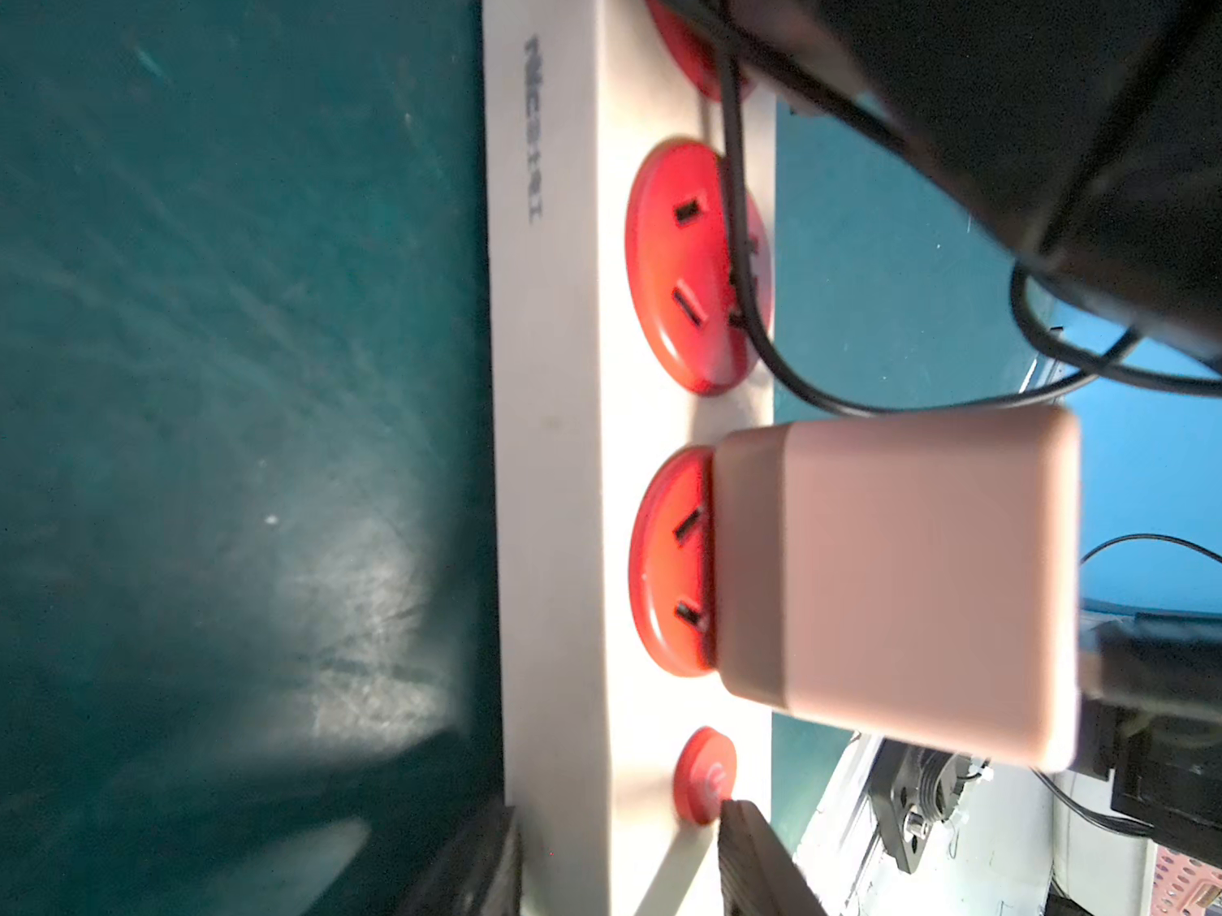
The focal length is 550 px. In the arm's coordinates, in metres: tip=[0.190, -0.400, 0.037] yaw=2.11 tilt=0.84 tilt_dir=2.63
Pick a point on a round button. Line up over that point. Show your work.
Round button: at (705, 775)
Where the gripper would land: (623, 801)
Gap right in the picture: about 0.008 m
Gap up in the picture: about 0.006 m
Picture right, in the arm's axes = (cos(yaw), sin(yaw)) = (cos(2.11), sin(2.11)) = (-0.513, 0.858)
Picture up, in the arm's axes = (-sin(yaw), cos(yaw)) = (-0.858, -0.513)
Move = gap right * picture right + gap up * picture up = 0.008 * (-0.513, 0.858) + 0.006 * (-0.858, -0.513) = (-0.009, 0.004) m
New position = tip + move = (0.190, -0.400) + (-0.009, 0.004) = (0.181, -0.396) m
Distance to move = sqrt((-0.009)^2 + 0.004^2) = 0.010 m
Lined up already (within 0.02 m)? 0.010 < 0.02, so yes
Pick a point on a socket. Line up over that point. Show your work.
Socket: at (675, 559)
Where the gripper would land: (623, 801)
Gap right in the picture: about 0.000 m
Gap up in the picture: about 0.042 m
Picture right, in the arm's axes = (cos(yaw), sin(yaw)) = (cos(2.11), sin(2.11)) = (-0.513, 0.858)
Picture up, in the arm's axes = (-sin(yaw), cos(yaw)) = (-0.858, -0.513)
Move = gap right * picture right + gap up * picture up = 0.000 * (-0.513, 0.858) + 0.042 * (-0.858, -0.513) = (-0.036, -0.022) m
New position = tip + move = (0.190, -0.400) + (-0.036, -0.022) = (0.154, -0.422) m
Distance to move = sqrt((-0.036)^2 + (-0.022)^2) = 0.042 m
Lined up already (within 0.02 m)? 0.042 >= 0.02, so no
